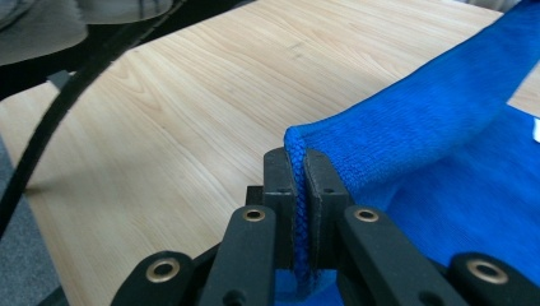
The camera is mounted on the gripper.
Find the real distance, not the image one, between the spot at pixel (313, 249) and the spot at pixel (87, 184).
Approximately 213 millimetres.
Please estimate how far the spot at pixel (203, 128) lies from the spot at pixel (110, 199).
That's roughly 97 millimetres.
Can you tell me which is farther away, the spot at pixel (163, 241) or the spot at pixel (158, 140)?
Probably the spot at pixel (158, 140).
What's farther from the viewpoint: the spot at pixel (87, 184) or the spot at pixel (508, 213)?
The spot at pixel (87, 184) is the farther one.
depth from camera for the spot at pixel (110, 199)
Approximately 211 millimetres.
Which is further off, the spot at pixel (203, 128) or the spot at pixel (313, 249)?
The spot at pixel (203, 128) is deeper.
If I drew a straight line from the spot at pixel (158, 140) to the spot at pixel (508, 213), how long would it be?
Somewhere around 279 millimetres.
